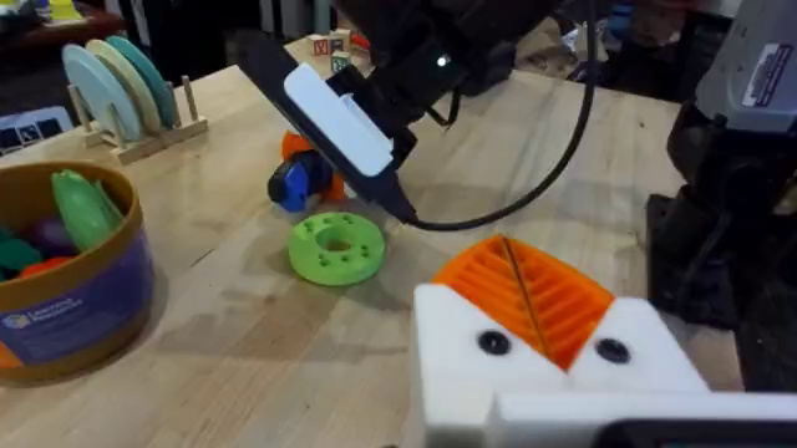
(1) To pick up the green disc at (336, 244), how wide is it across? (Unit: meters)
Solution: 0.085 meters.
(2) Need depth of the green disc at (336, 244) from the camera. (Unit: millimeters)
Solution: 431 millimeters.
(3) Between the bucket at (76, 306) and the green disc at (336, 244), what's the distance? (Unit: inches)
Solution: 8.3 inches.
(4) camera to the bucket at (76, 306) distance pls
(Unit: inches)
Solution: 10.8 inches.
